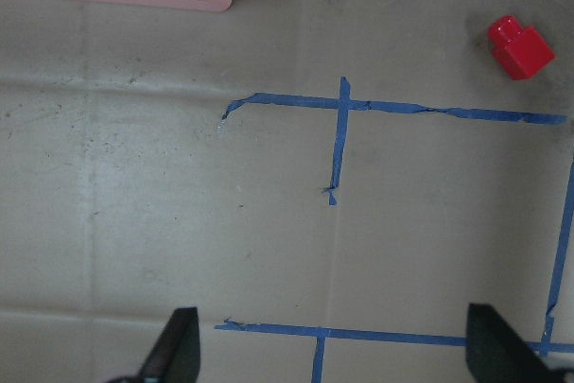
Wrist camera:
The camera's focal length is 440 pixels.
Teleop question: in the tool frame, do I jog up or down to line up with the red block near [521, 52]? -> up
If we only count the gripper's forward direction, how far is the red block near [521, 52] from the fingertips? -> 25.1 cm
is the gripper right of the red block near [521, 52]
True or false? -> false
